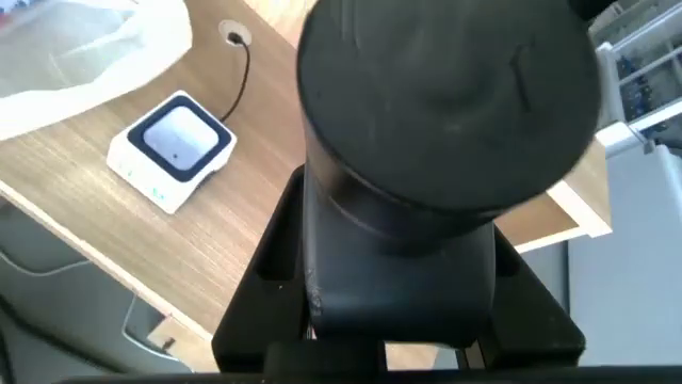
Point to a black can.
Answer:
(448, 139)

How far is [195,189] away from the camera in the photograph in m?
0.430

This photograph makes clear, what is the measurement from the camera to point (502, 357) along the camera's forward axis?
70mm

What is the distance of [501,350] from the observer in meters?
0.071

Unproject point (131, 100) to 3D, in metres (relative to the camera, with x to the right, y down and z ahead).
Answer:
(-0.262, -0.112, 0.427)

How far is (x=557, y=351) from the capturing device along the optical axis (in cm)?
7.0

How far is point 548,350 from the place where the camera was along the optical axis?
0.070 metres

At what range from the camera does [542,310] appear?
0.077m

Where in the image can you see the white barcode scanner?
(174,148)

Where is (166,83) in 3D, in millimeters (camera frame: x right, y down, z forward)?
(-232, -142, 456)

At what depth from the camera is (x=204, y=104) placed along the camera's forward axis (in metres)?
0.476

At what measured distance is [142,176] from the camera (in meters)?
0.385
